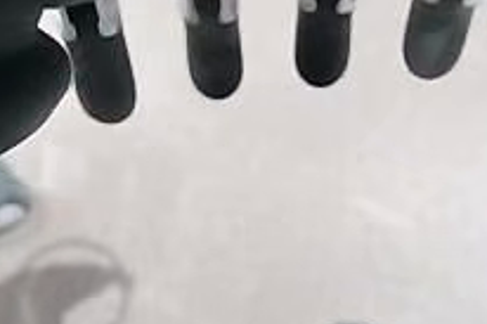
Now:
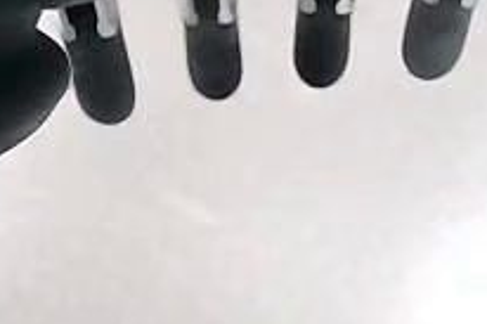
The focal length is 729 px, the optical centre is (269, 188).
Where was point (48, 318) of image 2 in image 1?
[240, 271]
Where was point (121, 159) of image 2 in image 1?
[299, 124]
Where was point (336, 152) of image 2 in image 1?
out of view
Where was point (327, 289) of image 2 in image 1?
out of view
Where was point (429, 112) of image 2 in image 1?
out of view
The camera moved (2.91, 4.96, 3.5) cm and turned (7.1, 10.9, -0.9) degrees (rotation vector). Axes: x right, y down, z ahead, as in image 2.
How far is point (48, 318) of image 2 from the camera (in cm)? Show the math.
Same point in image 1: (240, 271)
Lens distortion: small
Without the rotation = (240, 271) rotated by (-7.1, -10.9, 0.9) degrees = (94, 366)
Parallax in y = 366 - 318 = 48 px
Pixels from centre = 366 - 188 = 178 px
Depth = (focal length · move down - pixels from centre · move ahead) / parallax = (729 · 4.96 - 178 · 3.5) / 48 = (3615.84 - 623) / 48 = 2992.84 / 48 = 62.4 cm
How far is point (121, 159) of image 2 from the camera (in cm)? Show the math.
Same point in image 1: (299, 124)
Lens distortion: small
Without the rotation = (299, 124) rotated by (-7.1, -10.9, 0.9) degrees = (160, 214)
Parallax in y = 214 - 159 = 55 px
Pixels from centre = 214 - 188 = 26 px
Depth = (focal length · move down - pixels from centre · move ahead) / parallax = (729 · 4.96 - 26 · 3.5) / 55 = (3615.84 - 91) / 55 = 3524.84 / 55 = 64.1 cm
